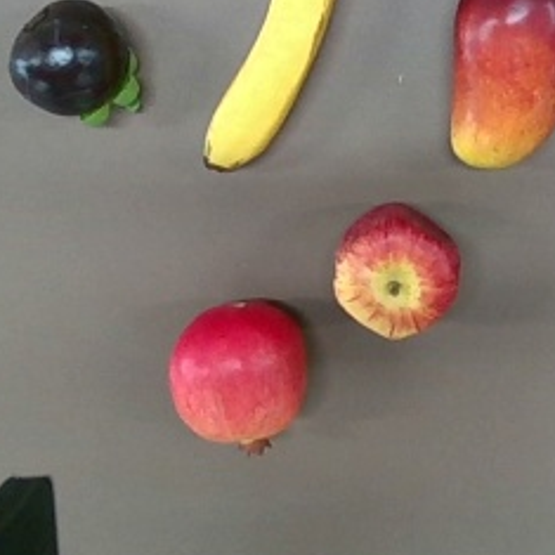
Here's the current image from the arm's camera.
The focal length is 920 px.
To switch this shot from landscape to portrait, suppose you rotate it a quarter turn to the left, counterclockwise. Would the pomegranate then sit below or above the fruit near [516, 12]?
Answer:
Below.
To push the fruit near [516, 12] toward the pomegranate, which side of the fruit near [516, 12] does my hand go on, left or right, from the camera's view?
Answer:
Right.
A caption banner slides in from one edge of the photo. From which edge, bottom or top, must it come to cover the pomegranate before the fruit near [516, 12]?
Answer:
Bottom.
To crop the fruit near [516, 12] out of the photo while keeping the pomegranate, which edge should you trim from: top or bottom?
Answer:
Top.
